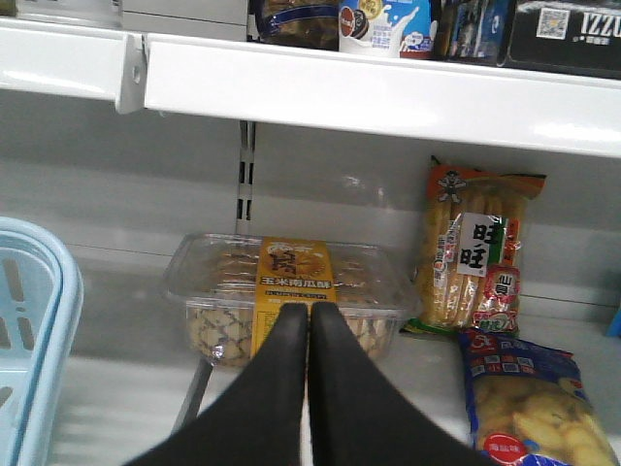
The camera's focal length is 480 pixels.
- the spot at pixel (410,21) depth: 307 mm
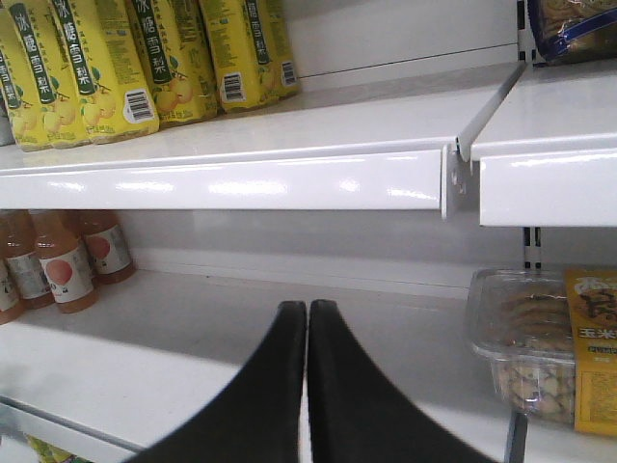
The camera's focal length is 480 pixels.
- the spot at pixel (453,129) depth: 237 mm
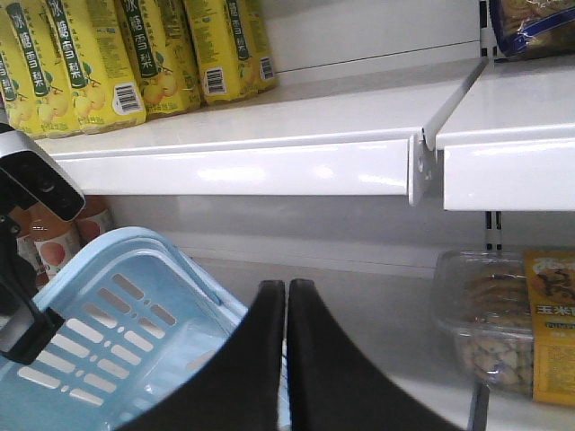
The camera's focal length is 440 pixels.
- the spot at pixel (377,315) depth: 584 mm
